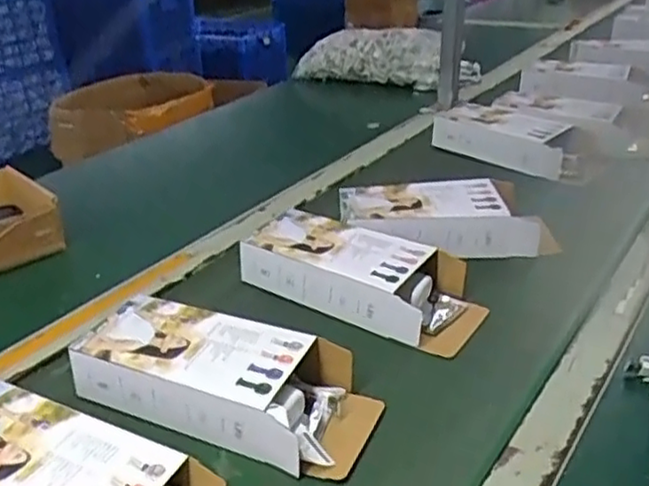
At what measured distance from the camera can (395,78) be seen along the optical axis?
1.40 meters

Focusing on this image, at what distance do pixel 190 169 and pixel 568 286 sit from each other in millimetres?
1026

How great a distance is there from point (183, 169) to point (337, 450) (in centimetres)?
115.0

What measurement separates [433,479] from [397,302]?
16.5 cm

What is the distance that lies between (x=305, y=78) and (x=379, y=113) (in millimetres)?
202

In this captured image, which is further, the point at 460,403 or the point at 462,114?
the point at 462,114

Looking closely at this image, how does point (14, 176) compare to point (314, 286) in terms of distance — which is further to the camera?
point (14, 176)

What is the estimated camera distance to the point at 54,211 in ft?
2.65

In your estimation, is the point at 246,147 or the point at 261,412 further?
the point at 246,147

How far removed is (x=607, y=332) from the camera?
655mm

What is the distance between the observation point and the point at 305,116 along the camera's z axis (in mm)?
1468

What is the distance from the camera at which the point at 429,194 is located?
0.81 m

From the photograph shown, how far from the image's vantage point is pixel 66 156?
2402 mm

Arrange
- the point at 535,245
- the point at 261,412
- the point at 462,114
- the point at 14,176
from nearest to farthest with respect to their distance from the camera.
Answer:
the point at 261,412, the point at 535,245, the point at 14,176, the point at 462,114

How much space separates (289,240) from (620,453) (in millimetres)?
375

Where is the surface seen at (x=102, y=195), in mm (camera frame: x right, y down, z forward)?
(-515, -110, 1590)

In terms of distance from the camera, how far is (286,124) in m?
1.49

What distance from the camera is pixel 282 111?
1.48 meters

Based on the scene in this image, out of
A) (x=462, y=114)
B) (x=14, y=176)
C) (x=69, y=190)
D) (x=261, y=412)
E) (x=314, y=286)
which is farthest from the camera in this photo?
(x=69, y=190)

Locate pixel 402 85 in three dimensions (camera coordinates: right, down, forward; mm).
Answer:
(158, -320, 1395)

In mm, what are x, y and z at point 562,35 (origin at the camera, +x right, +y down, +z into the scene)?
(607, -528, 1749)

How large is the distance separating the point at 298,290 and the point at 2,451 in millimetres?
322

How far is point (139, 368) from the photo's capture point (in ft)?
1.83
